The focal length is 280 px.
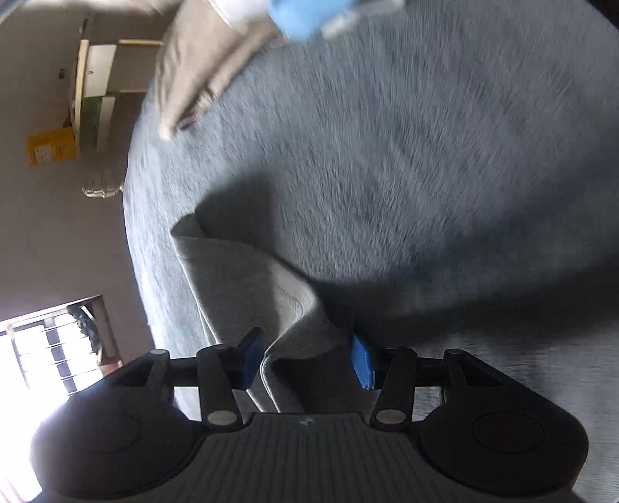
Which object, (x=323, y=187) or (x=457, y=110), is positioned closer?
(x=457, y=110)

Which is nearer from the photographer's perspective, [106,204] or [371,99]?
[371,99]

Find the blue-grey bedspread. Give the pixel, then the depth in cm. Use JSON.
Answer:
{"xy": [387, 154], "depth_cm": 11.5}

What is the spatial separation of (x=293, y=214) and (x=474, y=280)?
0.107m

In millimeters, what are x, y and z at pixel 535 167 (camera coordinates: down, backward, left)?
(-34, -72, -77)

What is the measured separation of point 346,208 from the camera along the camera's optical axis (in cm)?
13.9

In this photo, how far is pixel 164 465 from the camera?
0.132ft

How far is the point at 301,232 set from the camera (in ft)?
0.544

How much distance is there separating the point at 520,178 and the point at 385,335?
0.095 meters

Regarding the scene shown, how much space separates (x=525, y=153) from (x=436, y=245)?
0.171ft

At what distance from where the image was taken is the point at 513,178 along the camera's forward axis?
0.079 metres

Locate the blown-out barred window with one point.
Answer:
(43, 348)

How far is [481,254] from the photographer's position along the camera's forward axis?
95 mm

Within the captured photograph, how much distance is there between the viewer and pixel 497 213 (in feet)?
0.285

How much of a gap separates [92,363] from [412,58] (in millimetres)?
2234

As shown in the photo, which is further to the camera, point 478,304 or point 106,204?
point 106,204

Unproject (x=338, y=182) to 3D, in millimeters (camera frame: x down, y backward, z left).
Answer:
(-41, -138, -15)

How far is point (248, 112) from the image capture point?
0.594 feet

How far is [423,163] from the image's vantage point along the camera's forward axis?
0.104m
